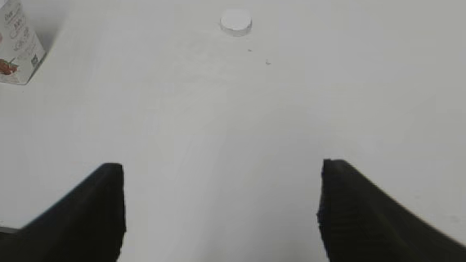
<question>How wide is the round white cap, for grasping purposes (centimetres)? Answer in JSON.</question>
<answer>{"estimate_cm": 3.9}</answer>
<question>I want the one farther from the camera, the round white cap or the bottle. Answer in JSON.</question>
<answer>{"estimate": "round white cap"}</answer>
